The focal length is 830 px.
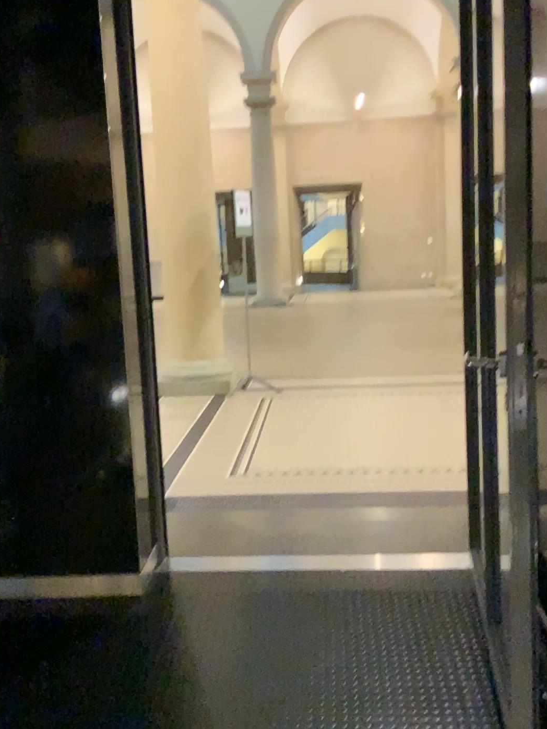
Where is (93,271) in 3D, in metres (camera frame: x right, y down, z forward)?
(-0.69, -0.36, 3.17)

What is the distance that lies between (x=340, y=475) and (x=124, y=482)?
5.44 feet

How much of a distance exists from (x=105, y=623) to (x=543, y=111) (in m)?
2.36

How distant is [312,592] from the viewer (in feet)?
10.8

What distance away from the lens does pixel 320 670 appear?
2759mm

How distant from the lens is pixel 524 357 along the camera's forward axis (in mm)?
2023

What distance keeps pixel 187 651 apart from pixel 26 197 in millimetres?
1749

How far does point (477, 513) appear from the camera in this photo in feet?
11.0

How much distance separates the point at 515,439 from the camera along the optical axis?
2.05 m

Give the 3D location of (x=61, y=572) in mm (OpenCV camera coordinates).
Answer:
(-849, 837, 3376)

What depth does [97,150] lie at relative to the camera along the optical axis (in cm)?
311

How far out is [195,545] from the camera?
389cm

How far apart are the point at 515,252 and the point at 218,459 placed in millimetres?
3226

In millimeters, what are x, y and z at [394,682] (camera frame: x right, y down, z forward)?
(382, 1002, 2669)

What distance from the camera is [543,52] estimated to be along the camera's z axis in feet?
8.67

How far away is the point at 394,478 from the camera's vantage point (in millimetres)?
4545
